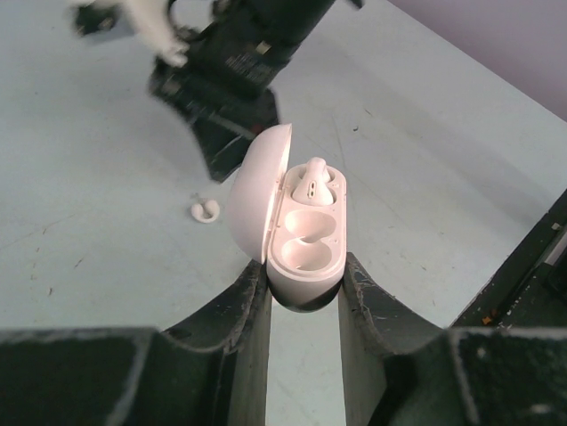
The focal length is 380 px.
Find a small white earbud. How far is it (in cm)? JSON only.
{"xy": [311, 193], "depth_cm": 13.2}
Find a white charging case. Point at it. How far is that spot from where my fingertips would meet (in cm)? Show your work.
Where the fingertips would meet: at (308, 258), depth ≈ 14.9 cm
White charging case: at (289, 233), depth ≈ 11.9 cm
Ahead = object depth - fingertip depth = 11.9 - 14.9 = -3.0 cm
Right of the fingertips ≈ -0.5 cm
Down from the fingertips ≈ -1.1 cm
Distance = sqrt(ahead^2 + right^2 + down^2) = sqrt((-3.0)^2 + (-0.5)^2 + (-1.1)^2) = 3.2 cm
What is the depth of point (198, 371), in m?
0.047
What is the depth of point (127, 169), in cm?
40.3
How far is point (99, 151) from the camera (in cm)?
40.8
